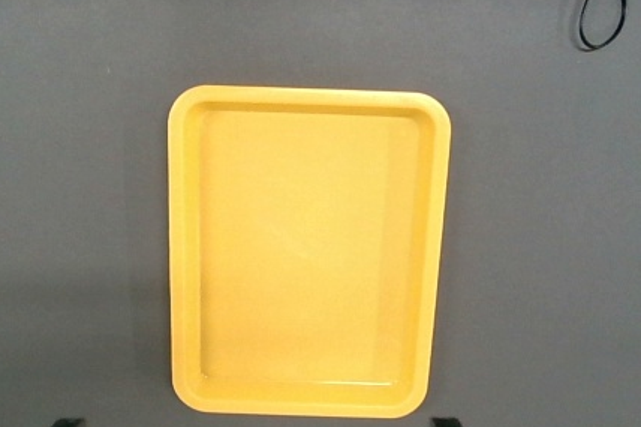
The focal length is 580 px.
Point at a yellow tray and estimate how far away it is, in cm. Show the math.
Pixel: (306, 194)
Edge pixels: (299, 415), (311, 90)
Size in pixels = sqrt((311 - 299)^2 + (415 - 90)^2) = 325 px
Actual size: about 33.3 cm
Distance = focal length * actual size / size in pixels = 580 * 33.3 / 325 = 59.4 cm
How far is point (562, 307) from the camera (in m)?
0.605
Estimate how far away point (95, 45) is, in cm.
55.8
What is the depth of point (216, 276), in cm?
60.3
